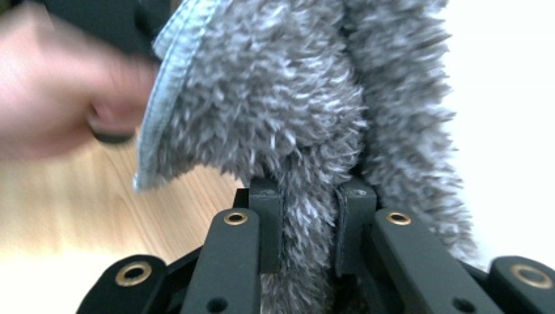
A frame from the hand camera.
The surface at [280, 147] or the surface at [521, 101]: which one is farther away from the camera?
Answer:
The surface at [521, 101]
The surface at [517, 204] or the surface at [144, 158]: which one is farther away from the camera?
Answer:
The surface at [517, 204]
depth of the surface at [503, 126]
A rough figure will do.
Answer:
10 inches
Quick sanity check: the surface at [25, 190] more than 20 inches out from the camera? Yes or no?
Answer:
No
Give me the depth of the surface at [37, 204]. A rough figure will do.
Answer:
9 inches
